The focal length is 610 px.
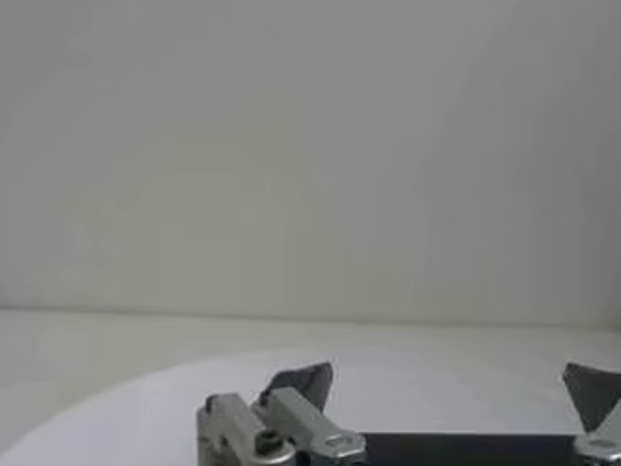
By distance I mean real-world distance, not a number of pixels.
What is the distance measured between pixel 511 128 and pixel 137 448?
42.1cm

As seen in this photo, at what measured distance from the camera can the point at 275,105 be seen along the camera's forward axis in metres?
0.59

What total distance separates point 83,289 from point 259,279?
0.544ft

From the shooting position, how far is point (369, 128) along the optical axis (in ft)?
1.91

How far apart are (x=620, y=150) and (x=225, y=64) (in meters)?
0.39

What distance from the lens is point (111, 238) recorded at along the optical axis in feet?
2.04

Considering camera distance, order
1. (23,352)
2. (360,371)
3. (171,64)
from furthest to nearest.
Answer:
(171,64), (23,352), (360,371)

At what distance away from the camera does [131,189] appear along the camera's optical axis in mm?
612

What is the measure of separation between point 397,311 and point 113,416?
317 mm

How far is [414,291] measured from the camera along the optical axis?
1.985 ft

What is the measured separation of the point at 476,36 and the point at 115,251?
1.307ft

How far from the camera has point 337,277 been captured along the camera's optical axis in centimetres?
60.9

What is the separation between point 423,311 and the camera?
60.7 cm

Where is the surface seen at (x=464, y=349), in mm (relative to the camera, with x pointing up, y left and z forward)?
(-104, -139, 536)

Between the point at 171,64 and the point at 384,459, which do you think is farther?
the point at 171,64

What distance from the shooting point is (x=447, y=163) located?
1.908ft

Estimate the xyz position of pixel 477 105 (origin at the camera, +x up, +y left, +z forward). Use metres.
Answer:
(0.122, -0.161, 0.570)

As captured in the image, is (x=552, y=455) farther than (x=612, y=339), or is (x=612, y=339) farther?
(x=612, y=339)

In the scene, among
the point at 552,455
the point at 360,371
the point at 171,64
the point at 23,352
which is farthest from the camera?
the point at 171,64

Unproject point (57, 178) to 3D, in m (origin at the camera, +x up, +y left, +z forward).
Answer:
(0.050, 0.229, 0.617)

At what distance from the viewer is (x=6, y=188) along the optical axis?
62.3cm

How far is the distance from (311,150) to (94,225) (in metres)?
0.22

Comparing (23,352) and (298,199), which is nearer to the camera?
(23,352)
